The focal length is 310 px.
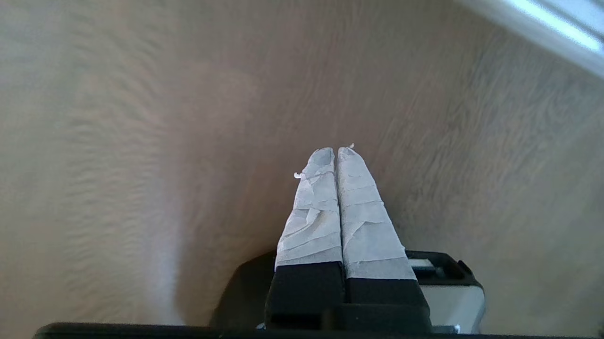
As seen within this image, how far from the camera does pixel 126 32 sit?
429 mm

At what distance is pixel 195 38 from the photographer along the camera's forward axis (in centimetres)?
45.4

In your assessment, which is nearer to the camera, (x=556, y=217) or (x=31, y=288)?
(x=31, y=288)

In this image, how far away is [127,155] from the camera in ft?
1.641

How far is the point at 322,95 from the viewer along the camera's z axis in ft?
1.791

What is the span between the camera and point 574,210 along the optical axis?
908mm

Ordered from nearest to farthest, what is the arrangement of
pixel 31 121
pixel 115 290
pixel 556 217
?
pixel 31 121 < pixel 115 290 < pixel 556 217

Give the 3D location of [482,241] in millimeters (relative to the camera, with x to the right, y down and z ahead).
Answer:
(510, 194, 861)

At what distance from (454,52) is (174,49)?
0.495 m

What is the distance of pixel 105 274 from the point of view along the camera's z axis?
589 mm

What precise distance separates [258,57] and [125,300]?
0.554 meters

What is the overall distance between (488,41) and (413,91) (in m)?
0.173

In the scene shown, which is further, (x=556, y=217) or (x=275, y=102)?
(x=556, y=217)

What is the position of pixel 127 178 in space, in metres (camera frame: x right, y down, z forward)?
(-0.295, 0.008, 0.516)

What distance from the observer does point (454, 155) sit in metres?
0.690

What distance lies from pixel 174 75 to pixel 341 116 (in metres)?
0.292

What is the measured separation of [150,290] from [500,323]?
3.897ft

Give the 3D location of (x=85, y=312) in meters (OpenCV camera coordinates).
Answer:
(-0.439, 0.283, 0.616)

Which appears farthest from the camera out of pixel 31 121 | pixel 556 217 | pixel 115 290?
pixel 556 217

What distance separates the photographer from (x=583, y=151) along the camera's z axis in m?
0.796

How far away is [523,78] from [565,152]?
29.1cm

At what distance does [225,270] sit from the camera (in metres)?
0.662
